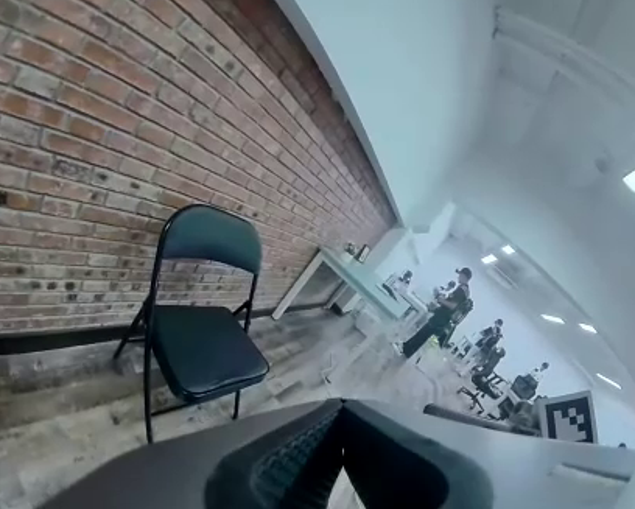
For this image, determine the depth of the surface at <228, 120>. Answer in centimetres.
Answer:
75.6
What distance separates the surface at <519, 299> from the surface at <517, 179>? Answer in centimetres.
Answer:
321.8
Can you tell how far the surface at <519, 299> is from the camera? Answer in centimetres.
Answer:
398.6
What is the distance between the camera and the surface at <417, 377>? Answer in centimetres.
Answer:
286.2
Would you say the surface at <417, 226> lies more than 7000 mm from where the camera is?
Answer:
no
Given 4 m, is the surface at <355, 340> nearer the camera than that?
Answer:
yes
